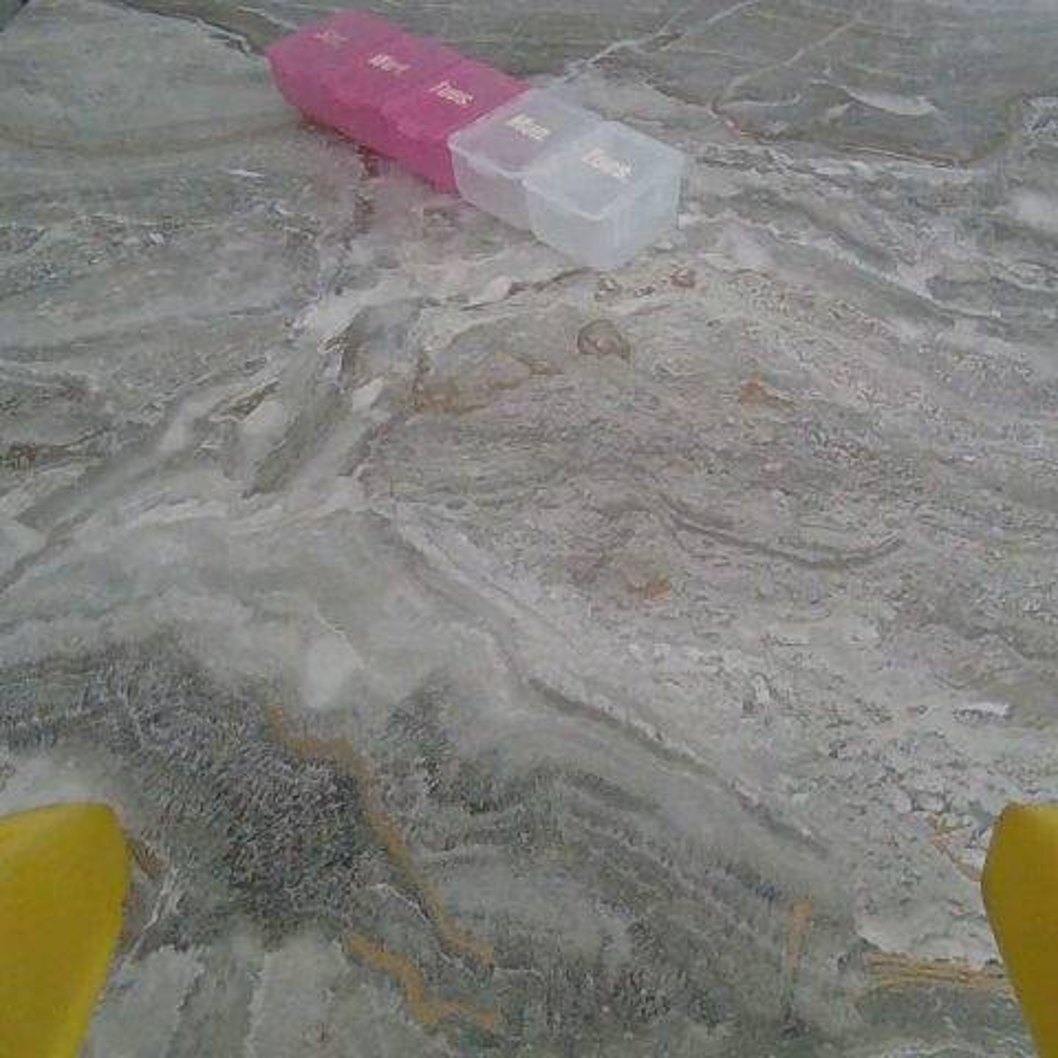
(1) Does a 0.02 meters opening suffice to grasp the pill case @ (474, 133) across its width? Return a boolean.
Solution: false
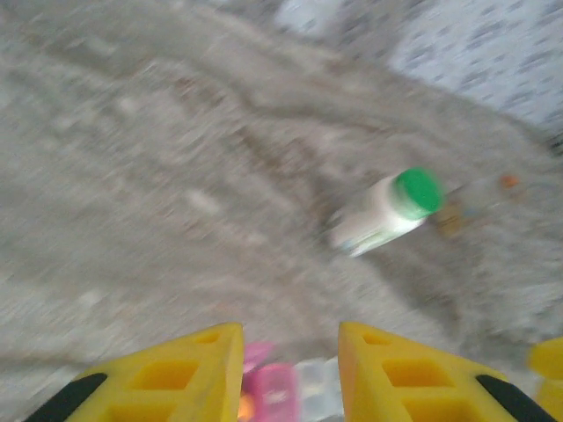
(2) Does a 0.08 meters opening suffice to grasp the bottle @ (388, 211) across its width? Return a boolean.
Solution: true
